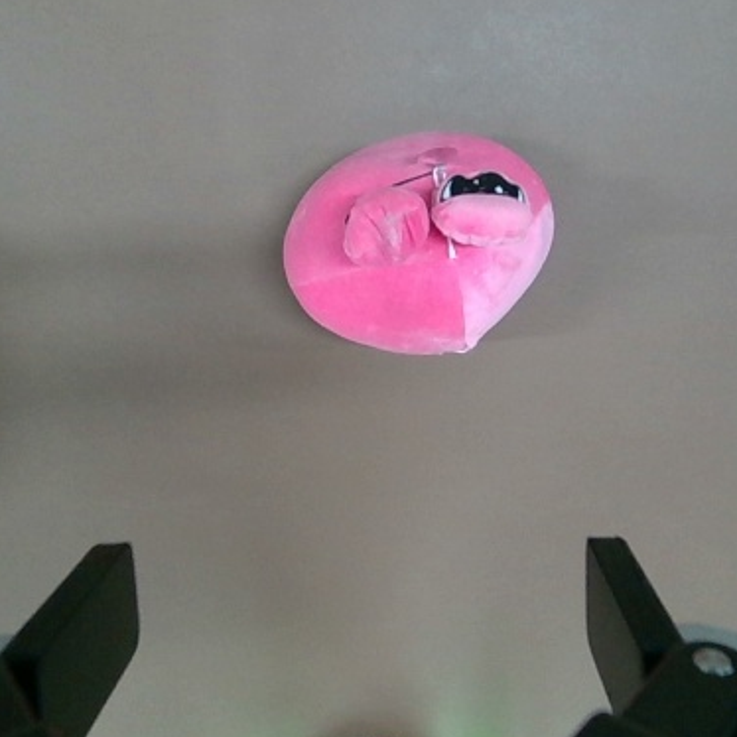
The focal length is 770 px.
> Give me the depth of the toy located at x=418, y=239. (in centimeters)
45.0
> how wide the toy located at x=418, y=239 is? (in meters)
0.156
